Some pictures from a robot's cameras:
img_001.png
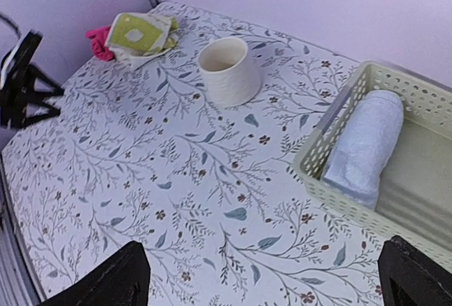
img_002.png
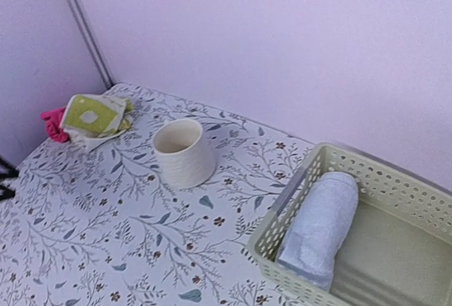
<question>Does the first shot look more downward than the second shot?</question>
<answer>yes</answer>
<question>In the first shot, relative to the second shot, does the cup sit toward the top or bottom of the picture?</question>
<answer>top</answer>
